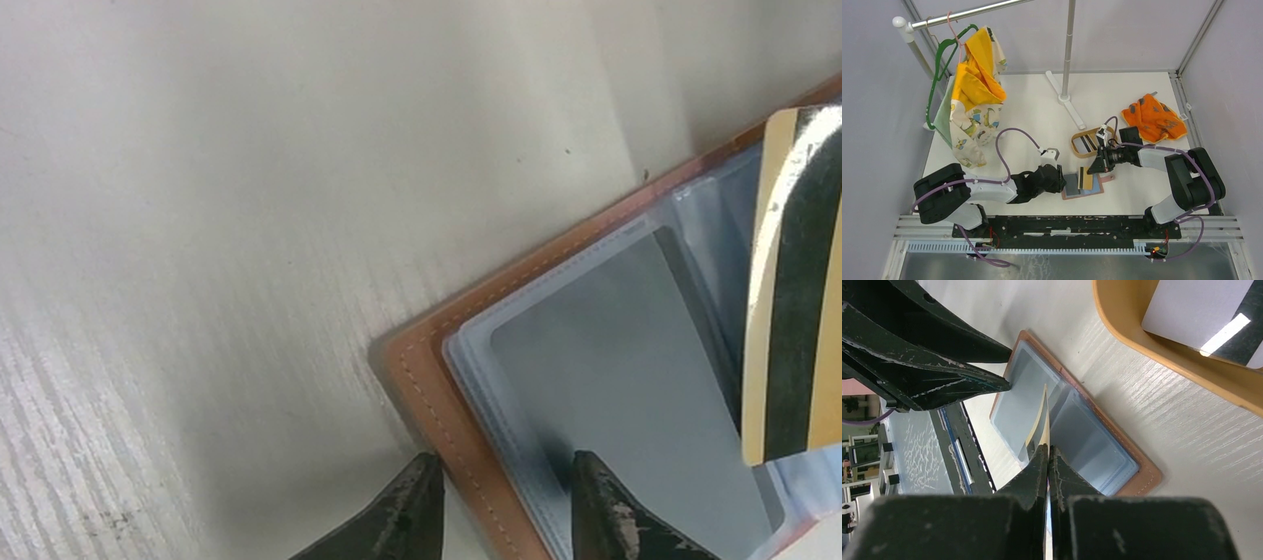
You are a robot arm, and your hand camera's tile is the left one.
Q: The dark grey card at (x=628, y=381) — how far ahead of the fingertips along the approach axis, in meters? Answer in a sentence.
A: The forward offset of the dark grey card at (x=628, y=381) from the gripper's fingertips along the approach axis is 0.023 m.
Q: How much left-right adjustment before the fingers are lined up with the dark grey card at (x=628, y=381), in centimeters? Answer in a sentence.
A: The lateral offset of the dark grey card at (x=628, y=381) from the gripper fingertips is 2.8 cm to the right.
